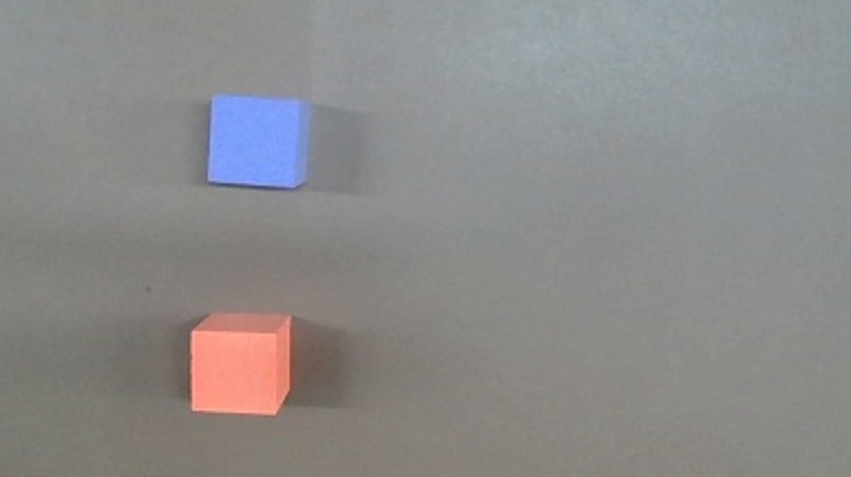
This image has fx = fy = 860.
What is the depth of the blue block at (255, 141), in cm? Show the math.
True size ≈ 6.7 cm
Edge pixels: (212, 139), (309, 144)
Size in the image = √((309 − 212)² + (144 − 139)²) = 97 px
Depth = focal length × true size / size in the image = 860 × 6.7 / 97 = 59.4 cm
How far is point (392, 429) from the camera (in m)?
0.68
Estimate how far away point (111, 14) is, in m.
0.64
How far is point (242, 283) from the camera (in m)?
0.67
